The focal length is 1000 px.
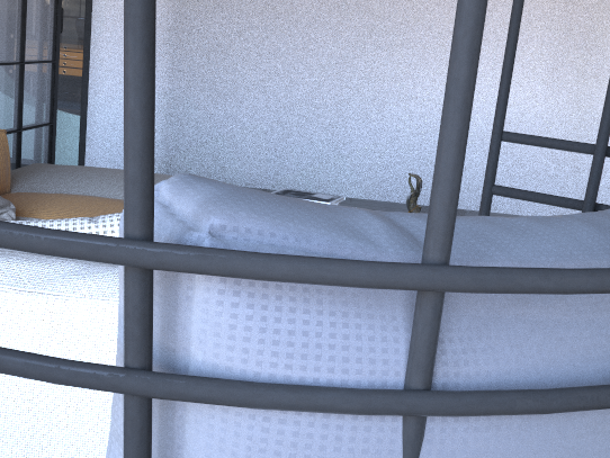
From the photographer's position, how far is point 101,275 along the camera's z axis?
6.62 feet

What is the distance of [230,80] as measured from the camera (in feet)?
23.2

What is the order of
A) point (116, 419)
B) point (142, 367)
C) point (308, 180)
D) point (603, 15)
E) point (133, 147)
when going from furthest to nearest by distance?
point (308, 180)
point (603, 15)
point (116, 419)
point (142, 367)
point (133, 147)

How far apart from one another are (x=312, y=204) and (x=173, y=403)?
0.11m

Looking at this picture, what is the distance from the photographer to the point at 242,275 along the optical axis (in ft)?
1.31

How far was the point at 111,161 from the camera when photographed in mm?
7302

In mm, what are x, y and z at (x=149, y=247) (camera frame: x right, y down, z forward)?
(-61, 7, 403)

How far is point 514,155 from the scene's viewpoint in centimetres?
688

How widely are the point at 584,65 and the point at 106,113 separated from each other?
3379 millimetres

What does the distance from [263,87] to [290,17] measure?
522 mm

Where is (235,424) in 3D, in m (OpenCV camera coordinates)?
(-0.03, 0.08, 0.44)

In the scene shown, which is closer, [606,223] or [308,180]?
[606,223]

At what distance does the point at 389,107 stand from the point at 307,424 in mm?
6604

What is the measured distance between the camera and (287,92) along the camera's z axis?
7.03 meters

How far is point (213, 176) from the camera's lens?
284 inches

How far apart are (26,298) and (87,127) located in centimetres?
548

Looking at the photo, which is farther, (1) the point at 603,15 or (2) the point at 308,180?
(2) the point at 308,180

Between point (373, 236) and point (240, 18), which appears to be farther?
point (240, 18)

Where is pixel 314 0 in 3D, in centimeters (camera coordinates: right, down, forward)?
(7, -158, 688)

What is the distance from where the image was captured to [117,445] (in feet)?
1.67

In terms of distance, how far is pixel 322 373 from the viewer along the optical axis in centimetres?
43

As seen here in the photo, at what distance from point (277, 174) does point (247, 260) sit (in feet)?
22.2

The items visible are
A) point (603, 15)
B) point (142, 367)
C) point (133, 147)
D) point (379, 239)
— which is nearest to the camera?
point (133, 147)
